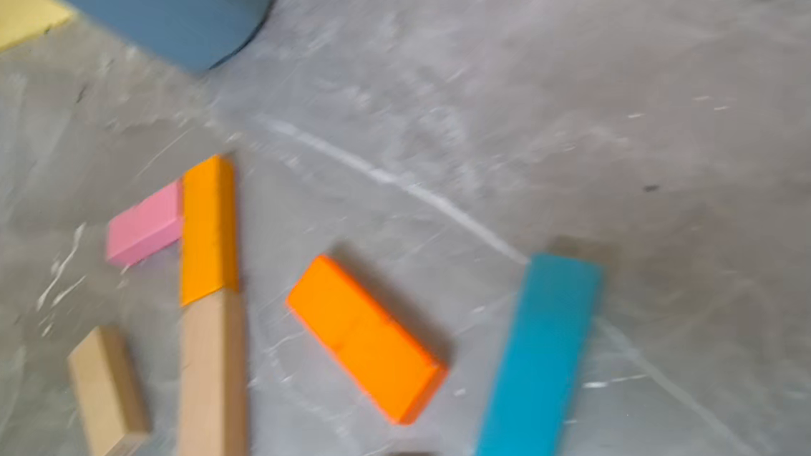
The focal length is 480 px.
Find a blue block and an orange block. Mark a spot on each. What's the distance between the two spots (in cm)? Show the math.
Blue block: pixel (517, 445), depth: about 17.9 cm
Orange block: pixel (374, 346), depth: about 21.5 cm
Gap across the image: about 6.7 cm
Depth gap = 21.5 - 17.9 = 3.6 cm
Distance = sqrt(gap across the image^2 + depth gap^2) = sqrt(6.7^2 + 3.6^2) = 7.6 cm
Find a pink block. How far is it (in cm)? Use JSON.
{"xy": [144, 230], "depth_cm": 30.0}
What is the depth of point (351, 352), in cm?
21.9
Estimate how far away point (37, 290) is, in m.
0.348
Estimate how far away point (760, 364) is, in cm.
17.3
